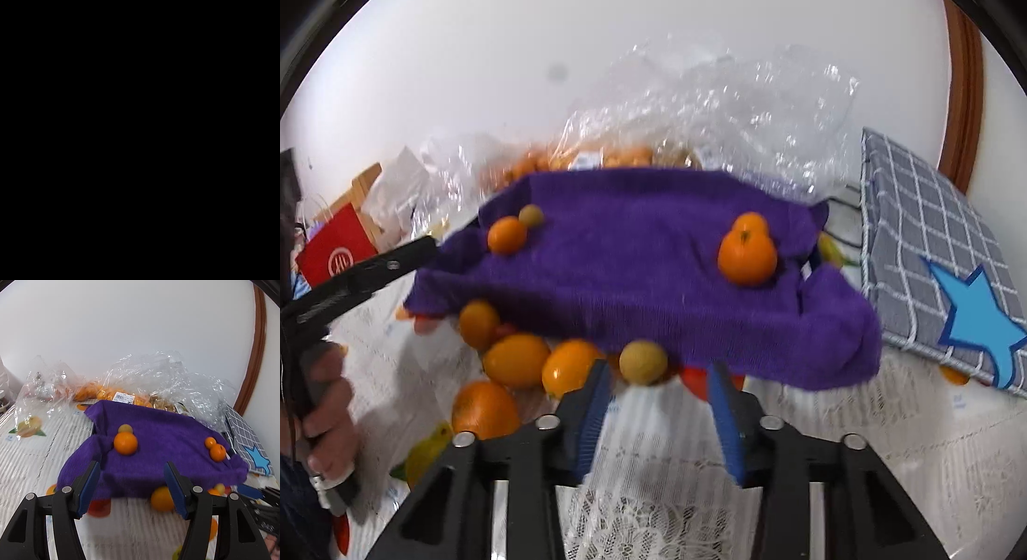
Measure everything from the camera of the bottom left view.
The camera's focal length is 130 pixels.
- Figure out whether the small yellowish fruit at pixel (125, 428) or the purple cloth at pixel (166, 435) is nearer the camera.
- The small yellowish fruit.
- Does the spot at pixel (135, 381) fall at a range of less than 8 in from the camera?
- Nope.
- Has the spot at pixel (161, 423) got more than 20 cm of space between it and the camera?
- Yep.
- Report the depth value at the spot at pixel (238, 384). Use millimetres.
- About 567 mm.
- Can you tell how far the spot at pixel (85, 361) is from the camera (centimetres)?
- About 39.6 cm.
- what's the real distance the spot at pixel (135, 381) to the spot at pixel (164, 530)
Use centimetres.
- About 38.8 cm.
